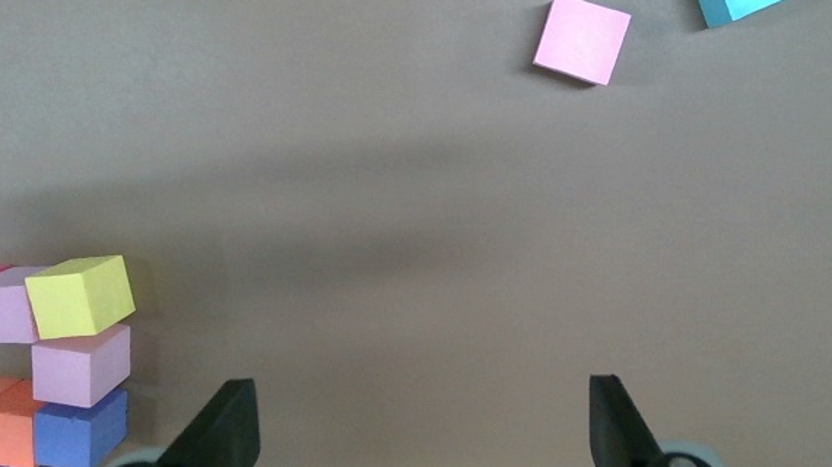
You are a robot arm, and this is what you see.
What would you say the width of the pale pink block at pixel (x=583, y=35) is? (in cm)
6.2 centimetres

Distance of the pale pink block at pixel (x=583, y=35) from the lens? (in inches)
17.8 inches

